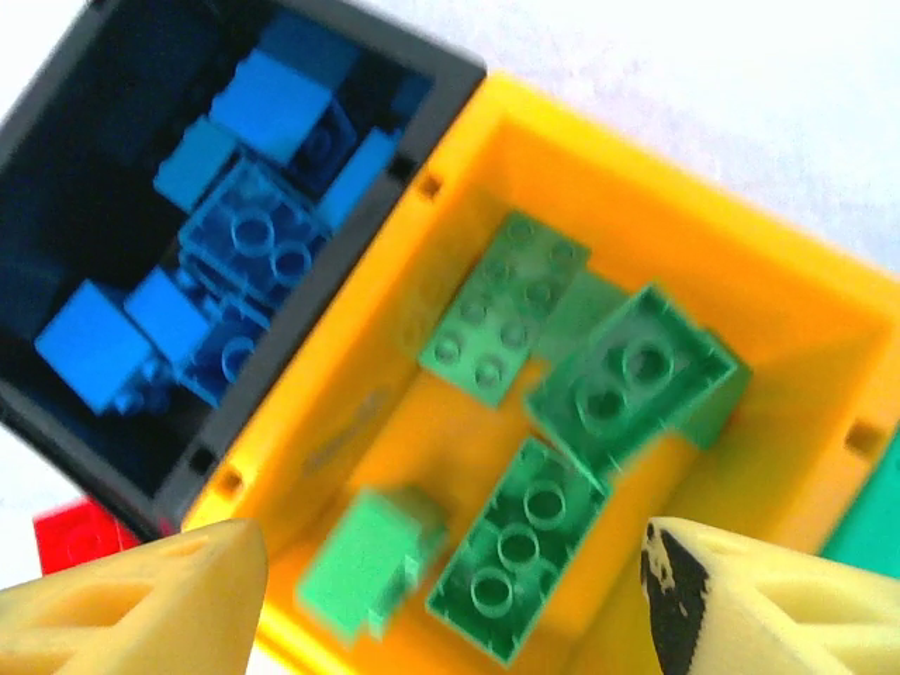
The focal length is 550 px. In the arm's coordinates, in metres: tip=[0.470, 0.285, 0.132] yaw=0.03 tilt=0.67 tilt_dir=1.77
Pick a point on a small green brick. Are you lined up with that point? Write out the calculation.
Small green brick: at (369, 561)
Going straight down, the gripper lands at: (488, 500)
Error right in the picture ~ -0.027 m
Error up in the picture ~ -0.011 m
Picture right, in the arm's axes = (cos(yaw), sin(yaw)) = (cos(0.03), sin(0.03)) = (1.000, 0.030)
Picture up, in the arm's axes = (-sin(yaw), cos(yaw)) = (-0.030, 1.000)
Move = error right * picture right + error up * picture up = -0.027 * (1.000, 0.030) + (-0.011) * (-0.030, 1.000) = (-0.027, -0.012) m
Target = tip + move = (0.470, 0.285) + (-0.027, -0.012) = (0.443, 0.273) m
Length of the move = sqrt((-0.027)**2 + (-0.012)**2) = 0.030 m
Lined up (within 0.02 m)? 0.030 >= 0.02, so no
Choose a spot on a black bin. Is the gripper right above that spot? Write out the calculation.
Black bin: at (283, 359)
Going straight down, the gripper lands at: (488, 500)
Error right in the picture ~ -0.046 m
Error up in the picture ~ 0.038 m
Picture right, in the arm's axes = (cos(yaw), sin(yaw)) = (cos(0.03), sin(0.03)) = (1.000, 0.030)
Picture up, in the arm's axes = (-sin(yaw), cos(yaw)) = (-0.030, 1.000)
Move = error right * picture right + error up * picture up = -0.046 * (1.000, 0.030) + 0.038 * (-0.030, 1.000) = (-0.047, 0.037) m
Target = tip + move = (0.470, 0.285) + (-0.047, 0.037) = (0.423, 0.322) m
Length of the move = sqrt((-0.047)**2 + 0.037**2) = 0.060 m
Lined up (within 0.02 m)? 0.060 >= 0.02, so no
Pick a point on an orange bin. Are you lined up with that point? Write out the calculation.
Orange bin: at (675, 211)
Going straight down, the gripper lands at: (488, 500)
Error right in the picture ~ 0.050 m
Error up in the picture ~ 0.072 m
Picture right, in the arm's axes = (cos(yaw), sin(yaw)) = (cos(0.03), sin(0.03)) = (1.000, 0.030)
Picture up, in the arm's axes = (-sin(yaw), cos(yaw)) = (-0.030, 1.000)
Move = error right * picture right + error up * picture up = 0.050 * (1.000, 0.030) + 0.072 * (-0.030, 1.000) = (0.048, 0.073) m
Target = tip + move = (0.470, 0.285) + (0.048, 0.073) = (0.518, 0.358) m
Length of the move = sqrt(0.048**2 + 0.073**2) = 0.087 m
Lined up (within 0.02 m)? 0.087 >= 0.02, so no
